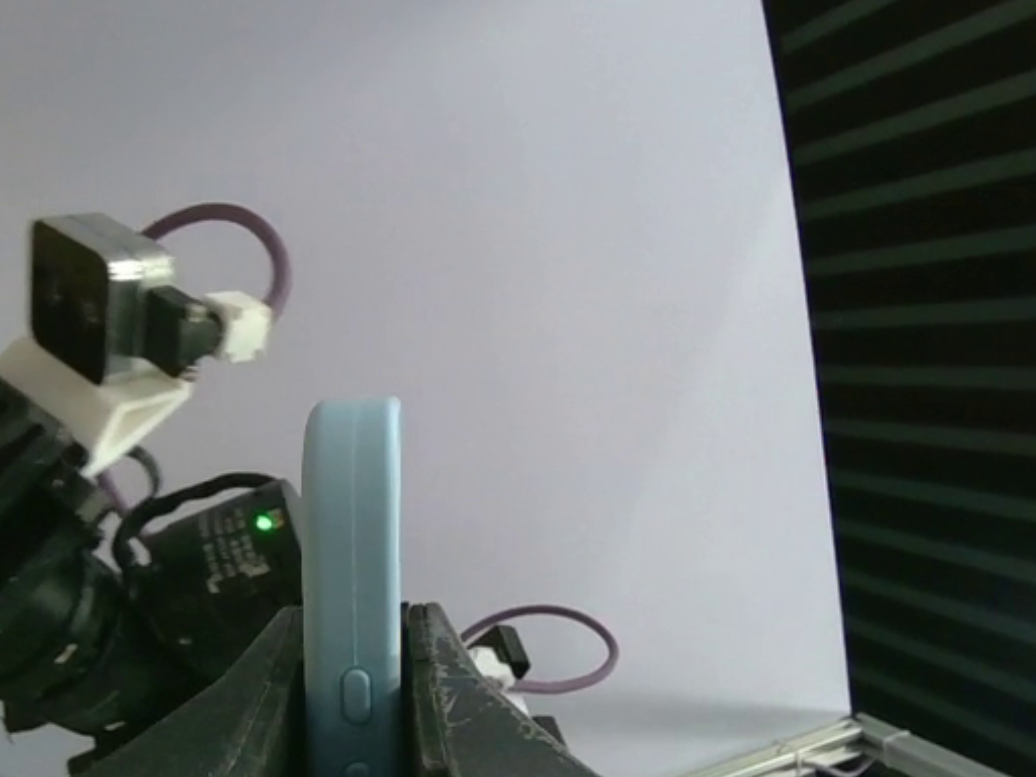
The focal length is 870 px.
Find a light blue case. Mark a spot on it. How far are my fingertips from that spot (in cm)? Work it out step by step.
Where the fingertips would meet: at (366, 621), depth ≈ 14.8 cm
Light blue case: at (353, 668), depth ≈ 10.1 cm
Forward = object depth − fingertip depth = 10.1 − 14.8 = -4.7 cm
Right of the fingertips ≈ 0.1 cm
Down from the fingertips ≈ -0.2 cm
Total distance = √(forward² + right² + down²) = √((-4.7)² + 0.1² + (-0.2)²) = 4.7 cm
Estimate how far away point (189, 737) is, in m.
0.086
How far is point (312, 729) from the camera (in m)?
0.099
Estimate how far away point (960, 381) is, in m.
2.284
